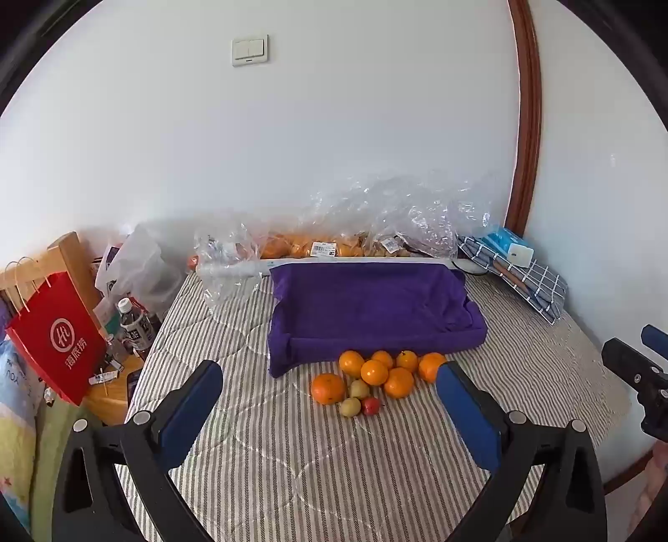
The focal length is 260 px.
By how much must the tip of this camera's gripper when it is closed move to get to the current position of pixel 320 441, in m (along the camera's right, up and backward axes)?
(-0.011, -0.143, -0.130)

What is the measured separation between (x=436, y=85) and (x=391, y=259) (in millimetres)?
476

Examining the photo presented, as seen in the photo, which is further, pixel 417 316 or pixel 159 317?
pixel 159 317

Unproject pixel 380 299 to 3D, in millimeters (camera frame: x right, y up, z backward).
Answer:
(93, -21, -472)

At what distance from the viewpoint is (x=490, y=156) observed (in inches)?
21.74

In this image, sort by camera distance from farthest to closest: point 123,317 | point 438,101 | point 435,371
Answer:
1. point 438,101
2. point 123,317
3. point 435,371

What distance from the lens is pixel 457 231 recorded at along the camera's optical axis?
1.752ft

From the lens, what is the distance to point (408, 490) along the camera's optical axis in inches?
8.06

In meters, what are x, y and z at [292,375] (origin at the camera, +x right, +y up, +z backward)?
(-0.054, -0.121, -0.343)

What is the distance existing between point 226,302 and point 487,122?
795 mm

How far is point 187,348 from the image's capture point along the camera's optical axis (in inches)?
14.55

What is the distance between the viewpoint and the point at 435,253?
551 millimetres

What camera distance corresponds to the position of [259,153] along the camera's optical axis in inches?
20.97

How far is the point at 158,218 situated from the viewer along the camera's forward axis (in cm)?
58.0

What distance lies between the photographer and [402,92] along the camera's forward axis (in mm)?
466

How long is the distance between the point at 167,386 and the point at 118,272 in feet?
1.124

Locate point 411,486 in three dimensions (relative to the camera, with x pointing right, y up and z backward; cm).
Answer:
(8.8, -21.7, -20.9)

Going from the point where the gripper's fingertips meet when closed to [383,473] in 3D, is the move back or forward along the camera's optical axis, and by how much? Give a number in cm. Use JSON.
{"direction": "forward", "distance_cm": 9.6}

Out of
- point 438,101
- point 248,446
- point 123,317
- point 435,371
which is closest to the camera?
point 248,446

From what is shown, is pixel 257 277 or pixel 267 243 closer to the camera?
pixel 257 277

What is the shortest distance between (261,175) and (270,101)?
0.188 m

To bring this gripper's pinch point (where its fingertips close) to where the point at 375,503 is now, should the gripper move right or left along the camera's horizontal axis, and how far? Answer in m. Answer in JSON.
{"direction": "right", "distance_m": 0.048}

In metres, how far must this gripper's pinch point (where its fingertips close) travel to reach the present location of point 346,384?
0.223

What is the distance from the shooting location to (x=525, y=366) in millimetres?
331

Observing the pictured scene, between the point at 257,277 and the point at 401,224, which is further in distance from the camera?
the point at 401,224

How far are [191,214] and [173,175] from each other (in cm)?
12.0

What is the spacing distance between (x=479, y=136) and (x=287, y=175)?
53.0 cm
